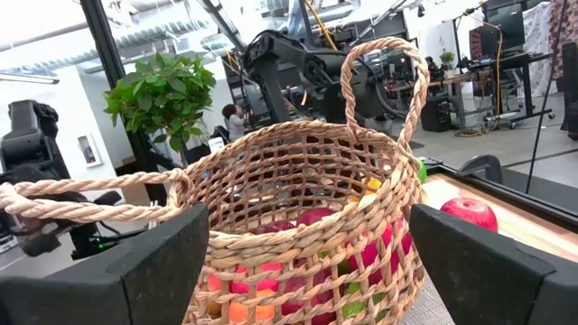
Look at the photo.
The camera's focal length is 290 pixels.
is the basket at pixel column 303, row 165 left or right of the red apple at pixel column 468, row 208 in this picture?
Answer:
left
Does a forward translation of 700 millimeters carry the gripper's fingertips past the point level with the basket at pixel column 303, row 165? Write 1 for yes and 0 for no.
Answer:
1
